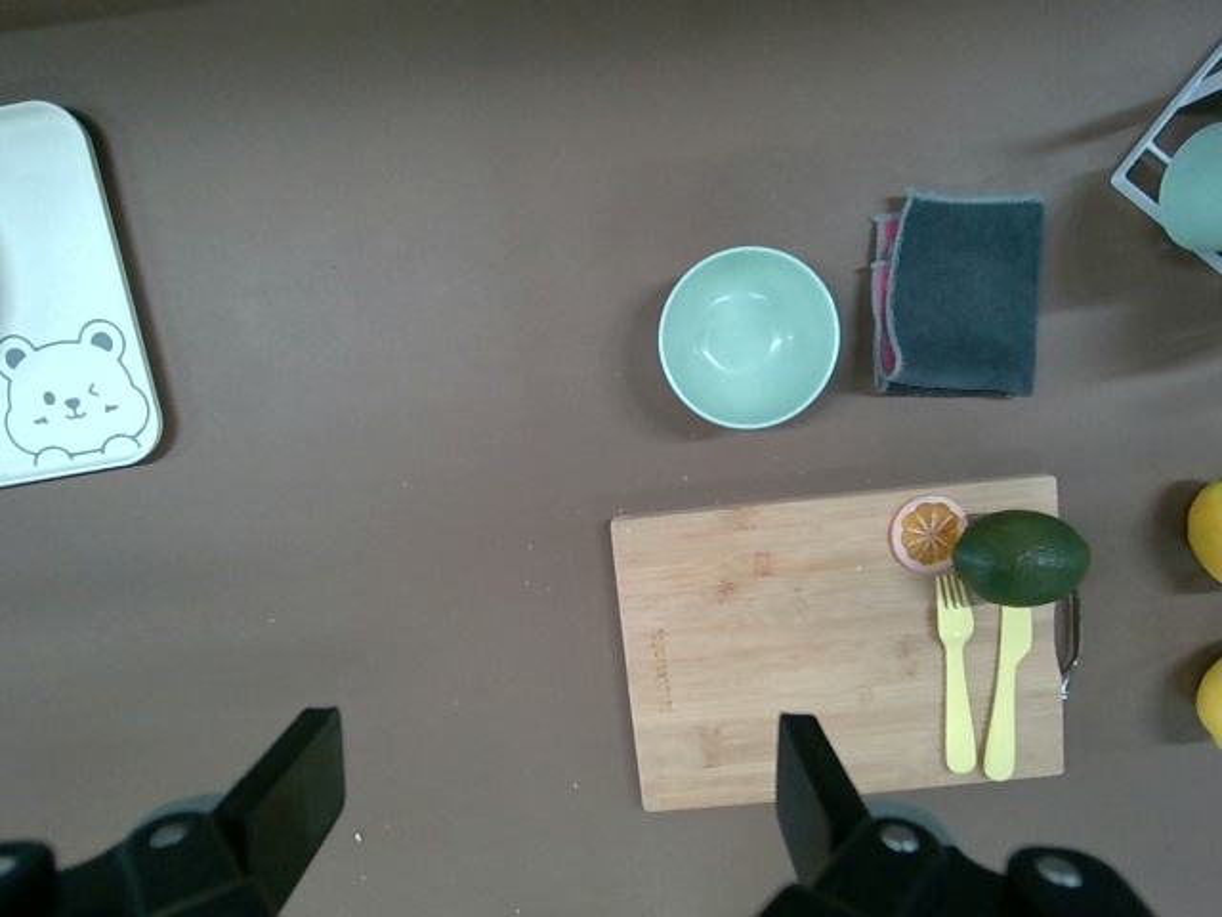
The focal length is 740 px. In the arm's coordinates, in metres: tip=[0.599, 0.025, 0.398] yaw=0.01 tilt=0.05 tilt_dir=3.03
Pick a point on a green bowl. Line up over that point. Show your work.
Green bowl: pixel (749, 333)
Spot straight below the gripper: (621, 481)
Offset right in the picture ≈ 0.094 m
Offset up in the picture ≈ 0.109 m
Picture right, in the arm's axes = (cos(yaw), sin(yaw)) = (cos(0.01), sin(0.01)) = (1.000, 0.010)
Picture up, in the arm's axes = (-sin(yaw), cos(yaw)) = (-0.010, 1.000)
Move = offset right * picture right + offset up * picture up = 0.094 * (1.000, 0.010) + 0.109 * (-0.010, 1.000) = (0.093, 0.110) m
Goal = tip + move = (0.599, 0.025) + (0.093, 0.110) = (0.692, 0.135) m
Distance to move = sqrt(0.093^2 + 0.110^2) = 0.144 m
Already lined up (within 0.02 m)? 0.144 >= 0.02, so no
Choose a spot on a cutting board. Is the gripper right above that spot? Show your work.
Cutting board: pixel (760, 610)
Spot straight below the gripper: (621, 481)
Offset right in the picture ≈ 0.105 m
Offset up in the picture ≈ -0.098 m
Picture right, in the arm's axes = (cos(yaw), sin(yaw)) = (cos(0.01), sin(0.01)) = (1.000, 0.010)
Picture up, in the arm's axes = (-sin(yaw), cos(yaw)) = (-0.010, 1.000)
Move = offset right * picture right + offset up * picture up = 0.105 * (1.000, 0.010) + (-0.098) * (-0.010, 1.000) = (0.106, -0.097) m
Goal = tip + move = (0.599, 0.025) + (0.106, -0.097) = (0.705, -0.072) m
Distance to move = sqrt(0.106^2 + (-0.097)^2) = 0.144 m
Lined up (within 0.02 m)? 0.144 >= 0.02, so no
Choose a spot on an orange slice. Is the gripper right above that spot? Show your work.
Orange slice: pixel (927, 526)
Spot straight below the gripper: (621, 481)
Offset right in the picture ≈ 0.225 m
Offset up in the picture ≈ -0.033 m
Picture right, in the arm's axes = (cos(yaw), sin(yaw)) = (cos(0.01), sin(0.01)) = (1.000, 0.010)
Picture up, in the arm's axes = (-sin(yaw), cos(yaw)) = (-0.010, 1.000)
Move = offset right * picture right + offset up * picture up = 0.225 * (1.000, 0.010) + (-0.033) * (-0.010, 1.000) = (0.225, -0.031) m
Goal = tip + move = (0.599, 0.025) + (0.225, -0.031) = (0.824, -0.006) m
Distance to move = sqrt(0.225^2 + (-0.031)^2) = 0.227 m
Lined up (within 0.02 m)? 0.227 >= 0.02, so no
